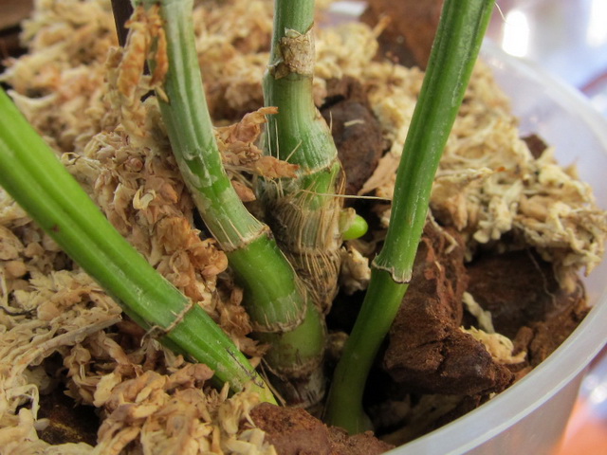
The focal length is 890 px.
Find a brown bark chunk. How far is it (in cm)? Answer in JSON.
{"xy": [437, 330], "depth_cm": 13.5}
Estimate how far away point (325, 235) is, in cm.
13.8
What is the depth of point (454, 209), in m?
0.16
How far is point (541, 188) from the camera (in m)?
0.17
